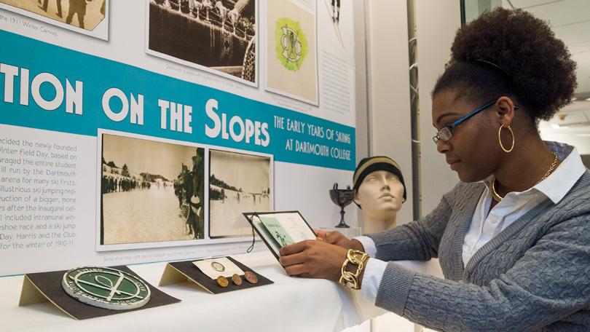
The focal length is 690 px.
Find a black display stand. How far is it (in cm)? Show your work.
Pixel: (73, 306)
Edge pixels: (21, 291), (178, 301)
Size in pixels = √((178 - 21)² + (301 - 291)²) = 157 px
True size ≈ 22.1 cm
Distance from the camera = focal length · true size / size in pixels = 690 · 22.1 / 157 = 97.1 cm
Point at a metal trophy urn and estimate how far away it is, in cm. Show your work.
Pixel: (341, 201)
Edge pixels: (337, 183), (343, 227)
Size in pixels = √((343 - 337)² + (227 - 183)²) = 44 px
True size ≈ 11.6 cm
Distance from the camera = focal length · true size / size in pixels = 690 · 11.6 / 44 = 181.9 cm
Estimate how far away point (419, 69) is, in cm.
222.4
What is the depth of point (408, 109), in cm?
223.2
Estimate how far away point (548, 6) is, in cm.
212.9
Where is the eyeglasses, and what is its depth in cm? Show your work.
Pixel: (450, 127)
Edge pixels: (432, 139), (517, 105)
Size in pixels = √((517 - 432)² + (139 - 105)²) = 92 px
True size ≈ 17.1 cm
Distance from the camera = focal length · true size / size in pixels = 690 · 17.1 / 92 = 128.3 cm
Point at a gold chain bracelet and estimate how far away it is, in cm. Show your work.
Pixel: (349, 275)
Edge pixels: (347, 286), (358, 250)
Size in pixels = √((358 - 347)² + (286 - 250)²) = 38 px
True size ≈ 6.5 cm
Distance from the camera = focal length · true size / size in pixels = 690 · 6.5 / 38 = 118.0 cm
